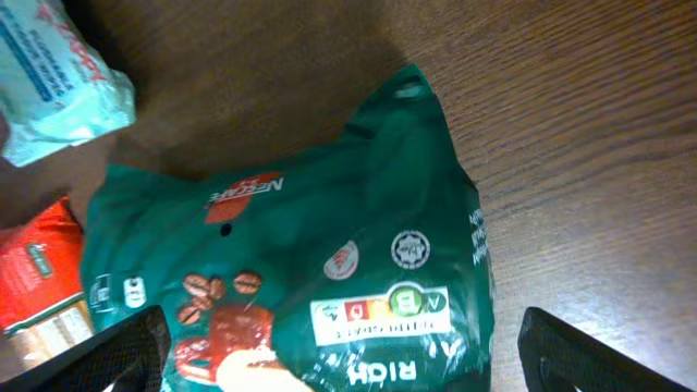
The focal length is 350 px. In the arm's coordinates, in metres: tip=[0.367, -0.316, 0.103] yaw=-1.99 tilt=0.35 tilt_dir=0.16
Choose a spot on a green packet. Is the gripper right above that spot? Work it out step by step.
Green packet: pixel (306, 259)
Going straight down, the gripper lands at: (360, 288)
Error right in the picture ≈ -0.022 m
Error up in the picture ≈ 0.005 m
Picture right, in the arm's axes = (cos(yaw), sin(yaw)) = (cos(-1.99), sin(-1.99)) = (-0.407, -0.913)
Picture up, in the arm's axes = (-sin(yaw), cos(yaw)) = (0.913, -0.407)
Move = error right * picture right + error up * picture up = -0.022 * (-0.407, -0.913) + 0.005 * (0.913, -0.407) = (0.014, 0.018) m
Goal = tip + move = (0.367, -0.316) + (0.014, 0.018) = (0.381, -0.298) m
Length of the move = sqrt(0.014^2 + 0.018^2) = 0.023 m
Lined up (within 0.02 m)? 0.023 >= 0.02, so no
